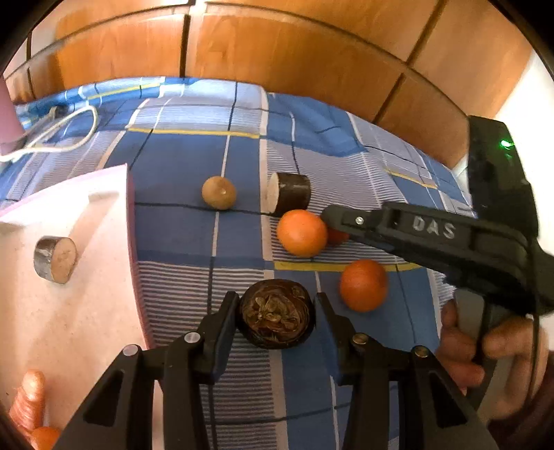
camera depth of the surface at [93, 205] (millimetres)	130
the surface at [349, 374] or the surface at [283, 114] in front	surface at [349, 374]
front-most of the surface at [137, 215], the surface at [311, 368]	surface at [311, 368]
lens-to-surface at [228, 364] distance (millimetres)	111
